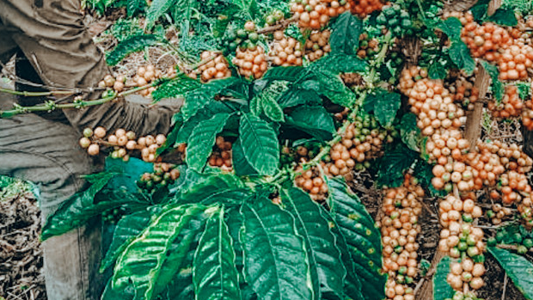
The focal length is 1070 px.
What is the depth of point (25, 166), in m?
2.090
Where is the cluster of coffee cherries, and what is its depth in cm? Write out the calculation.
Location: (121, 143)
Edge pixels: (80, 139), (165, 143)
Apparent span = √((165 − 80)² + (143 − 139)²) = 85 px
True span ≈ 12.6 cm
Depth = focal length × true span / apparent span = 1070 × 12.6 / 85 = 158.6 cm
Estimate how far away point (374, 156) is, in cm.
151.1
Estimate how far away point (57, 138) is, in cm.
208.7
